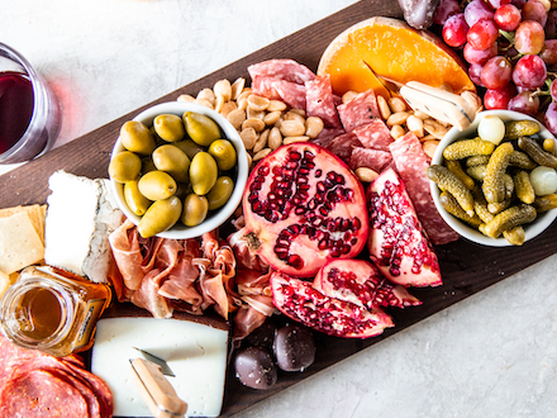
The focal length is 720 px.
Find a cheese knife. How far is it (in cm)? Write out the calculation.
Location: (431, 100)
Opposite edges: (362, 61), (474, 118)
Size in pixels = √((474 - 362)² + (118 - 61)²) = 126 px
True size ≈ 9.0 cm
Depth = focal length · true size / size in pixels = 720 · 9.0 / 126 = 51.4 cm
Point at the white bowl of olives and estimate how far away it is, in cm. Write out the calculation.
Location: (177, 170)
Opposite edges: (117, 204), (239, 137)
Size in pixels = √((239 - 117)² + (204 - 137)²) = 139 px
True size ≈ 9.7 cm
Depth = focal length · true size / size in pixels = 720 · 9.7 / 139 = 50.2 cm
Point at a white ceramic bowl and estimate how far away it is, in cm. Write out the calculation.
Location: (238, 177)
Opposite edges: (187, 103), (195, 236)
Size in pixels = √((195 - 187)² + (236 - 103)²) = 133 px
True size ≈ 9.5 cm
Depth = focal length · true size / size in pixels = 720 · 9.5 / 133 = 51.4 cm
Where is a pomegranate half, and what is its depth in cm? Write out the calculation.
Location: (304, 209)
Opposite edges: (277, 148), (325, 261)
Size in pixels = √((325 - 277)² + (261 - 148)²) = 123 px
True size ≈ 9.1 cm
Depth = focal length · true size / size in pixels = 720 · 9.1 / 123 = 53.3 cm
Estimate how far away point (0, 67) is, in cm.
64.8
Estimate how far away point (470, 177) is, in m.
0.519
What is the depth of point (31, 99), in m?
0.635
